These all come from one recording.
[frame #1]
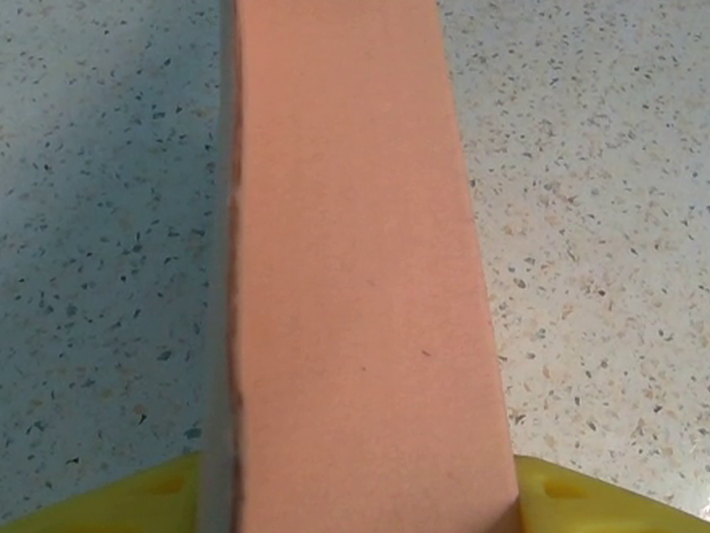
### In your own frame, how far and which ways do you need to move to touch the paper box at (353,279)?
left by 1 millimetre / up by 31 millimetres / forward by 10 millimetres

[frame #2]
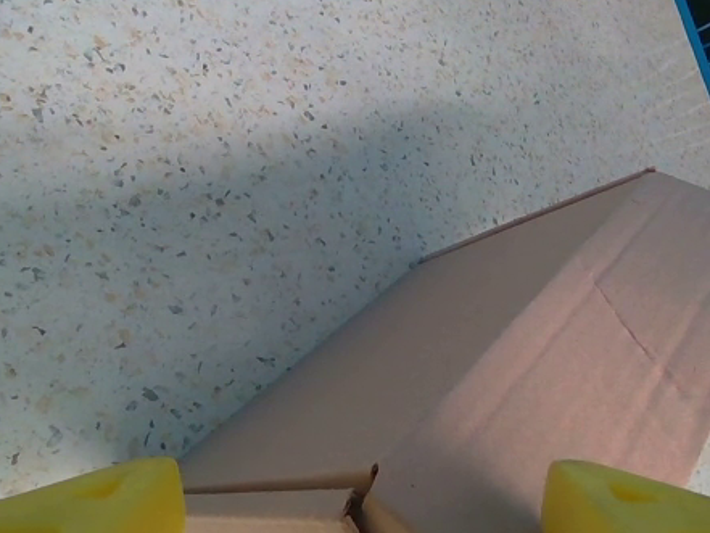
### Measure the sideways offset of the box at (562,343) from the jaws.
right by 40 millimetres

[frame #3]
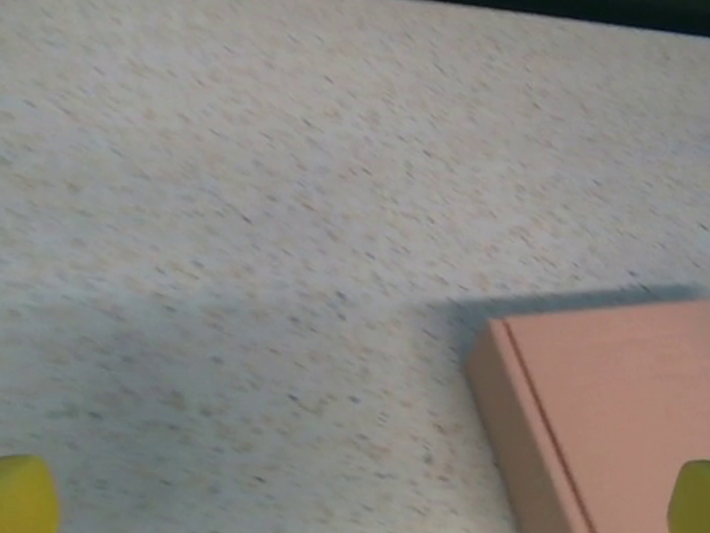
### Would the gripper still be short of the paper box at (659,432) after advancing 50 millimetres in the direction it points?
yes

